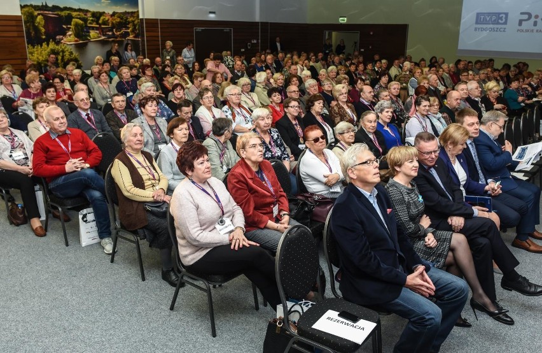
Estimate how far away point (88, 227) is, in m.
4.145
